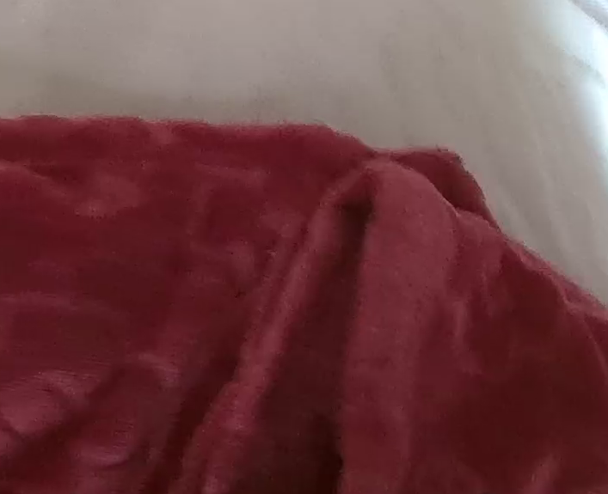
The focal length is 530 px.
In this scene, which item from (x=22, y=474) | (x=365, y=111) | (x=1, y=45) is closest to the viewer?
(x=22, y=474)

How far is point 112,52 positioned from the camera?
0.210 meters

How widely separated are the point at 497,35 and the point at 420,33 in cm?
9.0

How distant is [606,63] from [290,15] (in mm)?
372

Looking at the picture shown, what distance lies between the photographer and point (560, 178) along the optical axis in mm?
323

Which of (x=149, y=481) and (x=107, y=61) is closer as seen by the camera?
(x=149, y=481)

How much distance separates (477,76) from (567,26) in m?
0.213

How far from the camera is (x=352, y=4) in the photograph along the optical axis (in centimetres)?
28.4

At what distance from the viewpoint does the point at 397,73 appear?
0.277 metres

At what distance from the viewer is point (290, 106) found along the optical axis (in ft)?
0.782

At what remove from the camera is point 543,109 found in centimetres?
34.7

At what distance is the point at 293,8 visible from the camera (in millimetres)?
263

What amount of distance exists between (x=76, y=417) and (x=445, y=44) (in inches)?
11.47

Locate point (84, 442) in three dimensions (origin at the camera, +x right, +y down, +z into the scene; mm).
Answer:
(-66, 56, 141)

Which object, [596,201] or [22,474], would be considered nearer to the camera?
[22,474]

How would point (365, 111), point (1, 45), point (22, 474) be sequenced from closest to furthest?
point (22, 474) < point (1, 45) < point (365, 111)

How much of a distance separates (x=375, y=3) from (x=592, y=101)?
22.8cm

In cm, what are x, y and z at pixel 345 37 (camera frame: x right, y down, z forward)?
(2.2, -11.3, 27.0)

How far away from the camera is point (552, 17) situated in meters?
0.425

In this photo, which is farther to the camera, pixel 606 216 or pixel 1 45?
pixel 606 216

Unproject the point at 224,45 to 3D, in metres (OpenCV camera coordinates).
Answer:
(-0.035, -0.095, 0.235)

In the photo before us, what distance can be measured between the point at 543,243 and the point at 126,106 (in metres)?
0.228

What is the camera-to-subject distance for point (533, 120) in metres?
0.333
